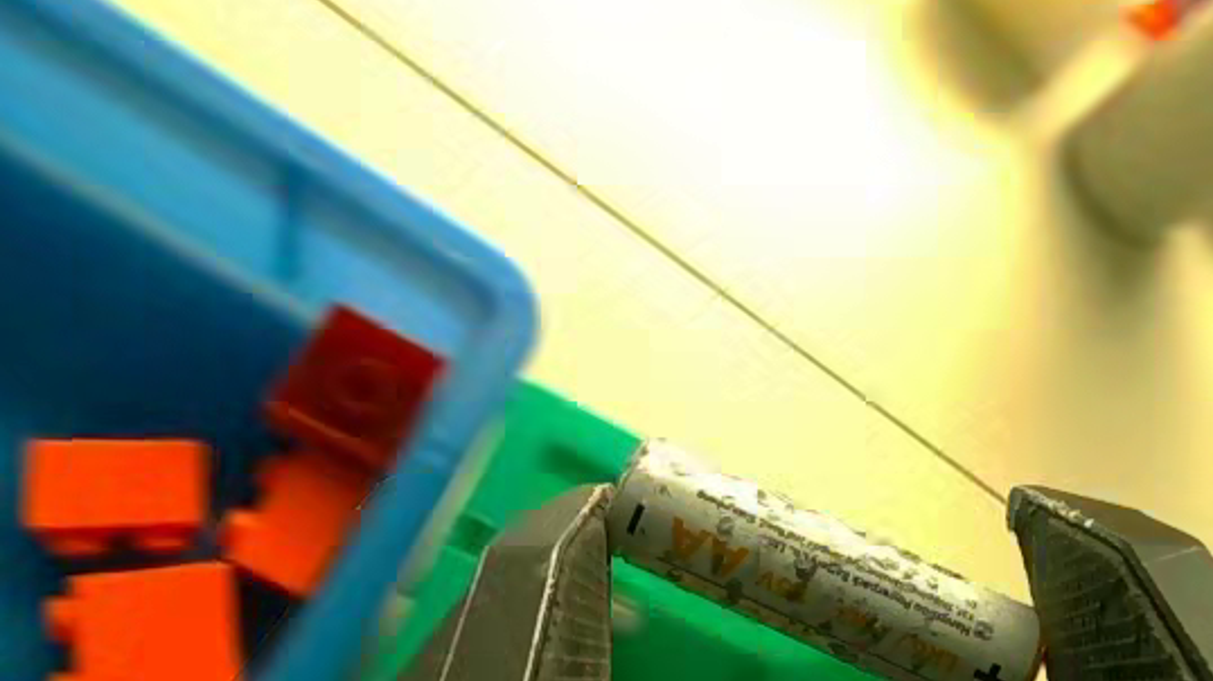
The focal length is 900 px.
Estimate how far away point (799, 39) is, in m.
0.354
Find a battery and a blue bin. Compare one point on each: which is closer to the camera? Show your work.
Battery: at (853, 596), depth ≈ 9.5 cm
Blue bin: at (183, 228), depth ≈ 20.5 cm
Compare the depths: 9.5 < 20.5
Closer: battery
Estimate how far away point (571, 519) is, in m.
0.088
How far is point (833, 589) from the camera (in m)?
0.095
